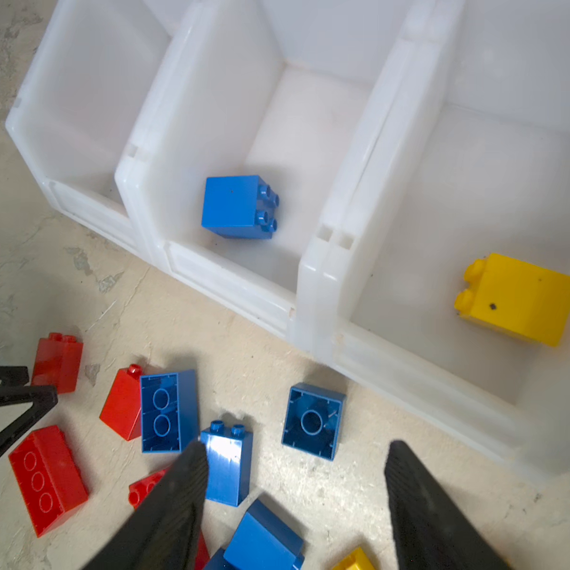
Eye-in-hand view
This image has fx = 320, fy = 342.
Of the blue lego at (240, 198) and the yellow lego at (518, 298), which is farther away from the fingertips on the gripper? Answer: The blue lego
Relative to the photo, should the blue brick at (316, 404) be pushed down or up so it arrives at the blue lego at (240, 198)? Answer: Up
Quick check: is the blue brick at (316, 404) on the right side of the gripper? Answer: Yes
